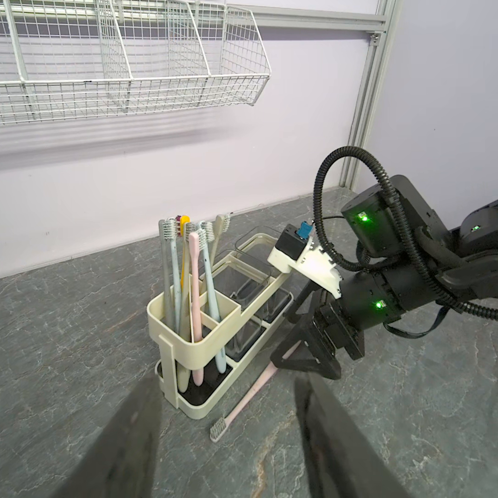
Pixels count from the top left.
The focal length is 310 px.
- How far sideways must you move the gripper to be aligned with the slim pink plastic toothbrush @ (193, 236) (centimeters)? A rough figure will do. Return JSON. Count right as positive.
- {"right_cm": -3}
